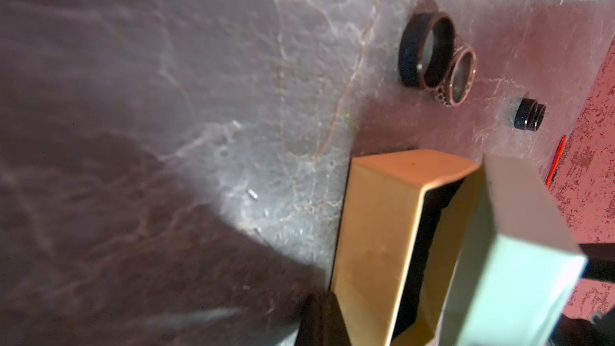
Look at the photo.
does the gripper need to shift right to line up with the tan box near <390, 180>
Yes
